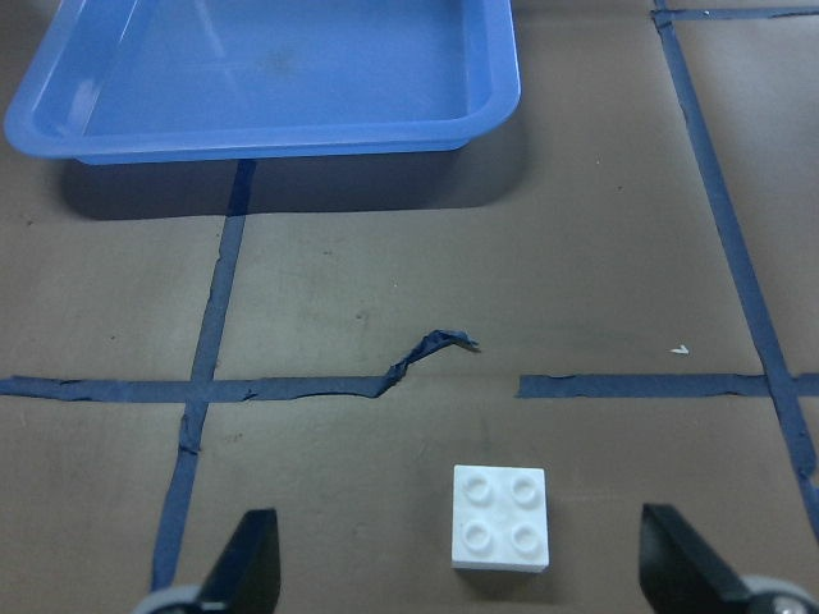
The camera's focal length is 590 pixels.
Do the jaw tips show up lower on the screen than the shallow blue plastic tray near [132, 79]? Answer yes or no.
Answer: Yes.
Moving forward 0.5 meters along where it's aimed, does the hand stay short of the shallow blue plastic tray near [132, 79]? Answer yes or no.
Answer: No.
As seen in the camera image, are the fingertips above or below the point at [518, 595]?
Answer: Above.
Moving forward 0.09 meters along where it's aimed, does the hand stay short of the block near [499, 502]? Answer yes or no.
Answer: No.
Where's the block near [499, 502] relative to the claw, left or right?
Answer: Right.
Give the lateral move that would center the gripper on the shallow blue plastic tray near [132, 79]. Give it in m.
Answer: Left: 0.182 meters.
